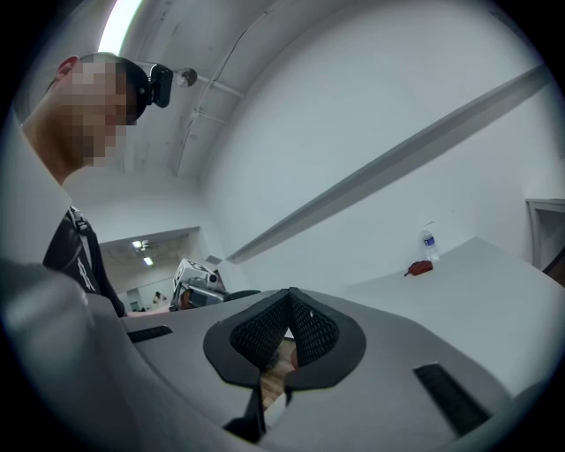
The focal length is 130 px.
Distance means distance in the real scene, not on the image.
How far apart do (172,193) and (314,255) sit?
1857 millimetres

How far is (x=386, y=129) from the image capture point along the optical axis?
459 mm

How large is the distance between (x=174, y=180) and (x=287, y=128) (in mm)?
1720

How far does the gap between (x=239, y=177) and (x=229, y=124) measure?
65.5 cm

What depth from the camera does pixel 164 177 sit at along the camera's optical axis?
1415 mm

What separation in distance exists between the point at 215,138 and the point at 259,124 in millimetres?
811

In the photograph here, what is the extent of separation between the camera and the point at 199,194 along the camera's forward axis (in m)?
1.715

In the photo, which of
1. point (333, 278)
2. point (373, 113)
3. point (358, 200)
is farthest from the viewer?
point (333, 278)

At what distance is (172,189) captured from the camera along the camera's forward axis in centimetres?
145.0

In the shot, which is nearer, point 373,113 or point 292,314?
point 292,314

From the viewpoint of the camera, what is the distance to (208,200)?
5.289 feet

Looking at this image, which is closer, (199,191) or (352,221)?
(352,221)

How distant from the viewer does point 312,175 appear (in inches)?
28.08

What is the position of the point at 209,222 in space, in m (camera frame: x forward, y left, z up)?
(1.624, 0.976, 0.006)

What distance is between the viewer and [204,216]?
1.623 m

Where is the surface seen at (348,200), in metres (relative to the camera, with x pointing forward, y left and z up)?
(0.754, -0.388, 0.136)

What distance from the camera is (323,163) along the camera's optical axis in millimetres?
671

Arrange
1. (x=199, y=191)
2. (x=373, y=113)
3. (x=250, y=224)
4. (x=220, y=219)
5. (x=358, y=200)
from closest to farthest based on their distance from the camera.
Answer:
(x=373, y=113) < (x=358, y=200) < (x=250, y=224) < (x=220, y=219) < (x=199, y=191)

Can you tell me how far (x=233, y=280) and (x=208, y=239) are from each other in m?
0.583

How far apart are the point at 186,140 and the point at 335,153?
62.61 inches

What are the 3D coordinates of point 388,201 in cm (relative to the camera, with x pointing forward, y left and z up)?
(61.5, -57.3, 11.8)

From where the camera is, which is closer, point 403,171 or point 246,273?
point 403,171

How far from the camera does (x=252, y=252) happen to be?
4.524 feet
